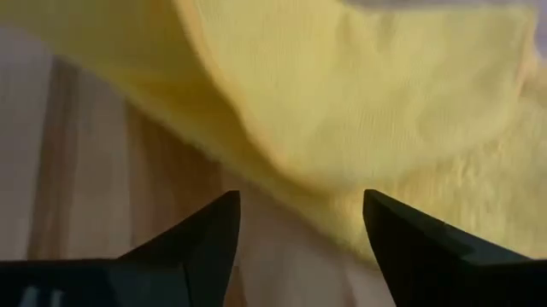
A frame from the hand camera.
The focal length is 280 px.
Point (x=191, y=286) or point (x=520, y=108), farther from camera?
point (x=520, y=108)
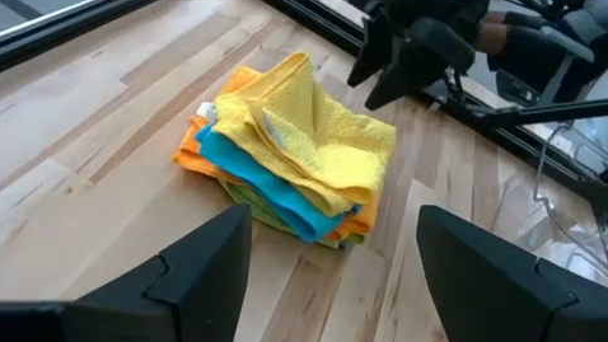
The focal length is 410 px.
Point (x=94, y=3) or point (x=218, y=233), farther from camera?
point (x=94, y=3)
